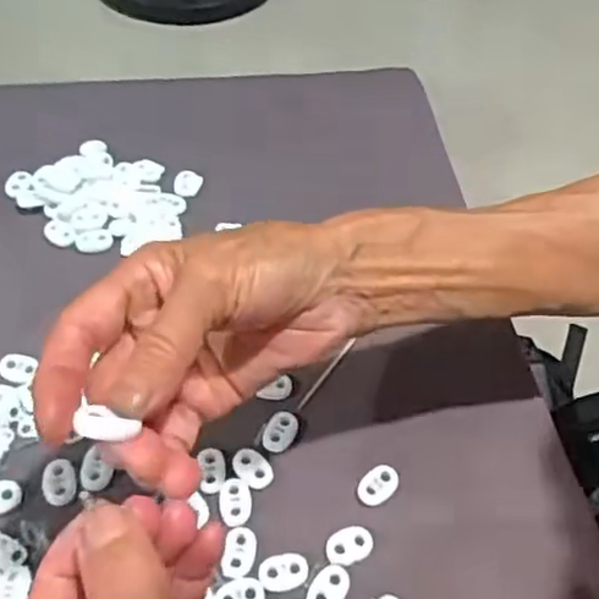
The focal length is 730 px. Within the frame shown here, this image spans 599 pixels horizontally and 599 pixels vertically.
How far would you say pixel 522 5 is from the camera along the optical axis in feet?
5.765

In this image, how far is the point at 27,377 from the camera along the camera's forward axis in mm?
408

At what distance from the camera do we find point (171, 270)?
0.280 m

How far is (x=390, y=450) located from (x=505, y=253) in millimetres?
132

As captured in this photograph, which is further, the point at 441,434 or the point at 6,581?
the point at 441,434

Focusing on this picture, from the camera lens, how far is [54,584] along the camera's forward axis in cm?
22.6

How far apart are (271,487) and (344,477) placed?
0.037 m

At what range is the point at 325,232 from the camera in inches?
11.44

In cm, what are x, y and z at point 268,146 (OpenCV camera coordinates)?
(-2.4, -11.9, 55.4)

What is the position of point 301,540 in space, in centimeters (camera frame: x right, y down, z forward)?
(0.1, 11.3, 36.6)

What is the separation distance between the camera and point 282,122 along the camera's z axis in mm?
554

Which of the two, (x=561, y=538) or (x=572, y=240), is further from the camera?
(x=561, y=538)

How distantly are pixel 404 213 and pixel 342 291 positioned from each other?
4.8 centimetres

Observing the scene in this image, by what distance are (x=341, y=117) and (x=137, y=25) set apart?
1012 mm

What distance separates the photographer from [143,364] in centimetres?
25.6

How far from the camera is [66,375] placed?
0.844ft

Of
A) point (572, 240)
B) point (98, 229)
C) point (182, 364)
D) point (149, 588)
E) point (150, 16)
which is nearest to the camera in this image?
point (149, 588)

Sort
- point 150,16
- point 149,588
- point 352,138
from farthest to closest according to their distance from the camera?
point 150,16
point 352,138
point 149,588

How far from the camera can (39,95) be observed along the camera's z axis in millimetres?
552

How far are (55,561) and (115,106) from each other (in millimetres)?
399

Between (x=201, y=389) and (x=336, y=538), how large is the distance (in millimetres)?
119

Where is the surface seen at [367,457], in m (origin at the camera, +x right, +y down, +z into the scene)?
(0.036, 0.081, 0.396)

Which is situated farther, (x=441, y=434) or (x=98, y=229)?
(x=98, y=229)
